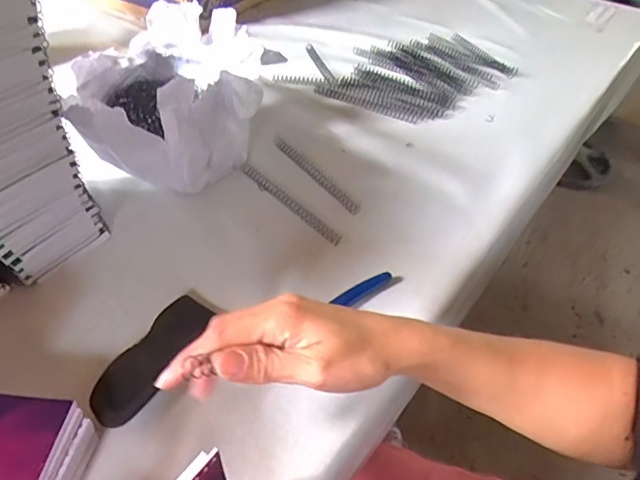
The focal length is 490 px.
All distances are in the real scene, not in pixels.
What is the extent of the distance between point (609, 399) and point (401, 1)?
96.6cm

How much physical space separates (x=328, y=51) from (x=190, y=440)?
0.658 m

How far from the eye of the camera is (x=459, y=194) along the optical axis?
559 mm

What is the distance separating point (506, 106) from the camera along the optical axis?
2.394ft

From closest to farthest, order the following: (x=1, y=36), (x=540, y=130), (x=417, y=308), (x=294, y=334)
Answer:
(x=294, y=334) < (x=1, y=36) < (x=417, y=308) < (x=540, y=130)

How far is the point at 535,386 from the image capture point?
314 mm

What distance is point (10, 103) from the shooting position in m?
0.349

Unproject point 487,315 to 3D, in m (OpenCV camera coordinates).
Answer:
(0.525, 0.239, 1.554)

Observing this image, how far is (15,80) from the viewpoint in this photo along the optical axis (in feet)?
1.123

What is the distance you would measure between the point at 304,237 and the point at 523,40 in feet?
2.127

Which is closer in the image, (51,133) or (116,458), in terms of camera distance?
(116,458)

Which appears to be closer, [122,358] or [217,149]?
[122,358]

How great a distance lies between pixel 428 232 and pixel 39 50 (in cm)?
37.4

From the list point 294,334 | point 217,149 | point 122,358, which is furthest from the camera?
point 217,149

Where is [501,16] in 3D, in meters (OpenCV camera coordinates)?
(0.357, -0.439, 0.960)

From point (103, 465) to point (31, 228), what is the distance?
210mm

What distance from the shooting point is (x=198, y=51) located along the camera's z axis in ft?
1.932

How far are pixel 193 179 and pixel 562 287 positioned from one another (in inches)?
55.15

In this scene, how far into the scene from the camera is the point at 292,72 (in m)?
0.720

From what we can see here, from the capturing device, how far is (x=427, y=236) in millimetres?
493

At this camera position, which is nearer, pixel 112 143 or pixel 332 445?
pixel 332 445

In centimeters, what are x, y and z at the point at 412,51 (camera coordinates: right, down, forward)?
(15.2, -30.8, 79.7)

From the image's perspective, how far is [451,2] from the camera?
40.42 inches
